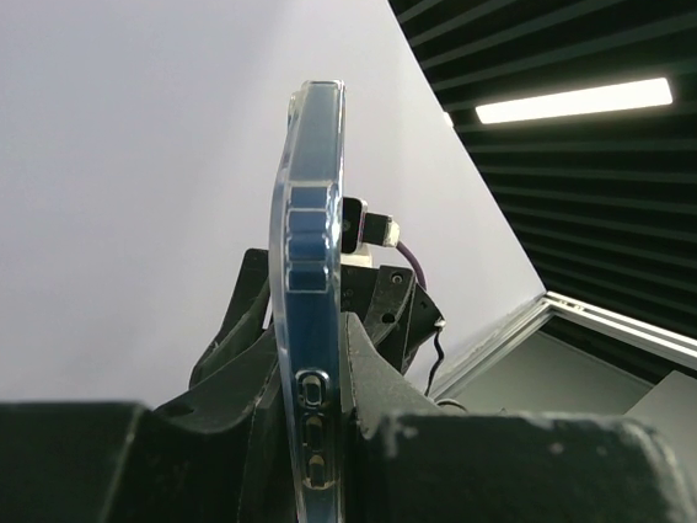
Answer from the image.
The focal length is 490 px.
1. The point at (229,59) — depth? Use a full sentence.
Measured from the camera, the point at (229,59) is 73.7 cm away.
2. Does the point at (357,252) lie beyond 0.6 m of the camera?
No
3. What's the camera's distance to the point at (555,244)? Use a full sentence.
The range from the camera to the point at (555,244) is 304.9 cm.
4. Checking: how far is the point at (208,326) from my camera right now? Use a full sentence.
The point at (208,326) is at a depth of 79.4 cm.
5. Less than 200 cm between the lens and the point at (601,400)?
No
